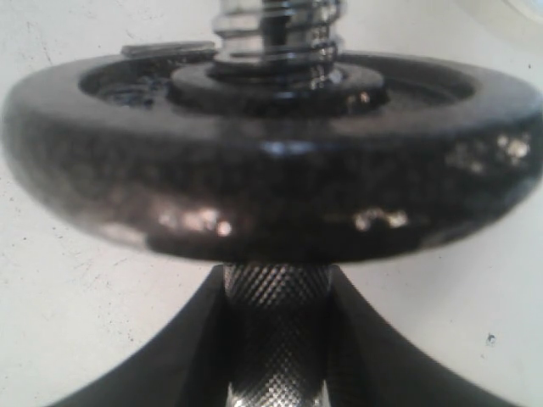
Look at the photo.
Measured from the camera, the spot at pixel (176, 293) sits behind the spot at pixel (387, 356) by 0.10 m.
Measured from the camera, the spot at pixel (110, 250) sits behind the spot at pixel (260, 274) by 0.08 m.
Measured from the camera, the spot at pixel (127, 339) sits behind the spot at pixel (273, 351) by 0.08 m.
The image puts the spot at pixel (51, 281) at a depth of 0.16 m.
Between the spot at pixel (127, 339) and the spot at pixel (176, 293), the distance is 0.03 m.
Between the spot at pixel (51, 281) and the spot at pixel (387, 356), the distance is 0.14 m.
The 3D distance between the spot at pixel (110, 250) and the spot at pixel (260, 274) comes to 0.10 m.
